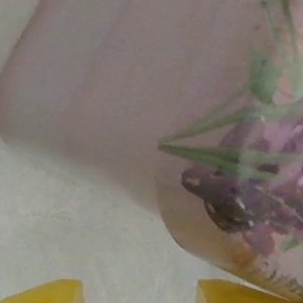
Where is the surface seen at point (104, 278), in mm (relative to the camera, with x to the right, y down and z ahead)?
(-14, 36, 163)

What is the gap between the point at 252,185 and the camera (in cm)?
6.5

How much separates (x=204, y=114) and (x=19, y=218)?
0.088m

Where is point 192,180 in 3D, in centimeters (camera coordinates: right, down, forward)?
(0.5, 0.3, 6.7)

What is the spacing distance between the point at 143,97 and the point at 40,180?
0.242ft

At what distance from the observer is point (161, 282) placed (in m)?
0.176

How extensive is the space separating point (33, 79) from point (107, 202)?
54mm

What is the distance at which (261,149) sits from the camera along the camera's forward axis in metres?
0.065

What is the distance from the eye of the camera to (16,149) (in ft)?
0.445

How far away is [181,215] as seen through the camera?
70mm

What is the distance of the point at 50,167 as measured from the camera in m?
0.146

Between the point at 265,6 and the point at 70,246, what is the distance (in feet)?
0.341

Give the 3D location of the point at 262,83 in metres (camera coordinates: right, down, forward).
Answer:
(0.013, -0.008, 0.065)

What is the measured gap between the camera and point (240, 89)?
6.5 centimetres

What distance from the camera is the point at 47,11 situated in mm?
128

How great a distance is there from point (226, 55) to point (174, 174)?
0.016 m

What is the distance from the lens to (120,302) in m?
0.168
